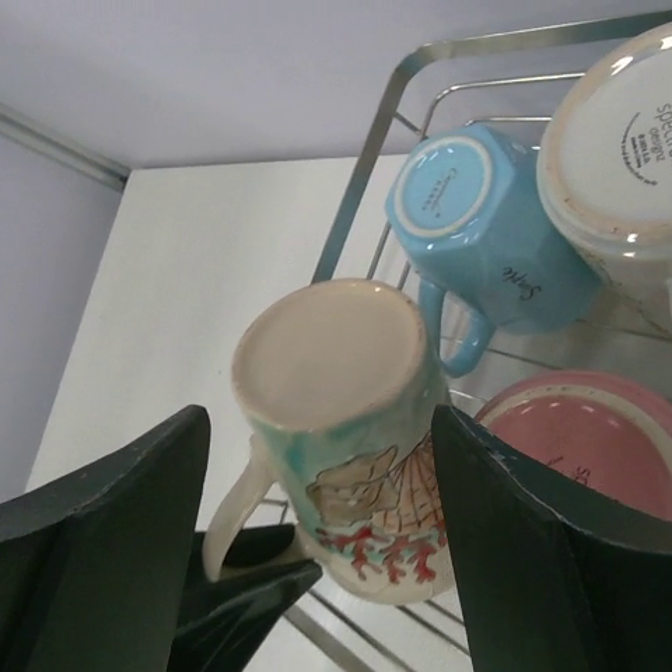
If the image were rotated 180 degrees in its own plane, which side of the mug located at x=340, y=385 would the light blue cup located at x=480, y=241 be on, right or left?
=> left
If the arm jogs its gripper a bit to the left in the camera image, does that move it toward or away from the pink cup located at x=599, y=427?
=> away from
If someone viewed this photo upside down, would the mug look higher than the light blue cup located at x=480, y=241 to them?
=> yes
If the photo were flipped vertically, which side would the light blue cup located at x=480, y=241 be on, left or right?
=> right
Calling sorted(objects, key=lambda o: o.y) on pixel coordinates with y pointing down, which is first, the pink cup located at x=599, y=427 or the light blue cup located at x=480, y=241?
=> the light blue cup
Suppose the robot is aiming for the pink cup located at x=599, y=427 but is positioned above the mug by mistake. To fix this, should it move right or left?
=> right
